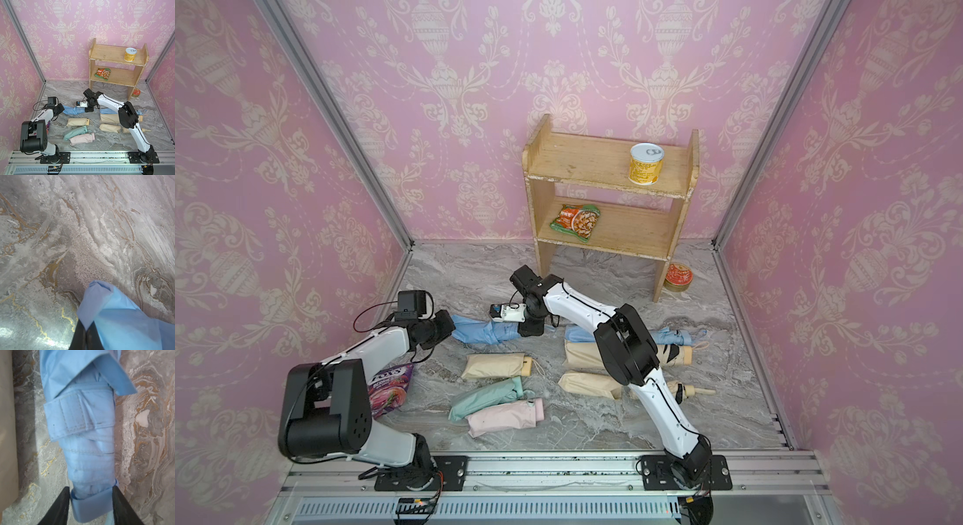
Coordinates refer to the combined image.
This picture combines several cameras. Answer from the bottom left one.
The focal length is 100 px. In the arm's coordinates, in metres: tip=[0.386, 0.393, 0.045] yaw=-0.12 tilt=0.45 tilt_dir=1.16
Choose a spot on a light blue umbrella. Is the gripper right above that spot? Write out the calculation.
Light blue umbrella: pixel (86, 441)
Spot straight below the gripper: (90, 492)
Gap right in the image ≈ -0.005 m
Gap up in the image ≈ 0.048 m
Image right, in the arm's axes = (cos(yaw), sin(yaw)) = (cos(-0.12), sin(-0.12)) = (0.993, -0.120)
Image up, in the arm's axes = (-sin(yaw), cos(yaw)) = (0.120, 0.993)
Move = gap right × image right + gap up × image up = -0.005 × (0.993, -0.120) + 0.048 × (0.120, 0.993) = (0.001, 0.048) m
Goal = tip + move = (0.386, 0.393) + (0.001, 0.048) = (0.387, 0.441) m
Distance to move = √(0.001² + 0.048²) = 0.048 m
Lined up (within 0.02 m)? 0.048 ≥ 0.02, so no
